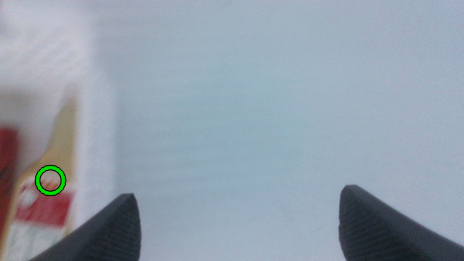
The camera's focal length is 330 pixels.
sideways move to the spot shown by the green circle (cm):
left 14.6
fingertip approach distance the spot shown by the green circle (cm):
12.7
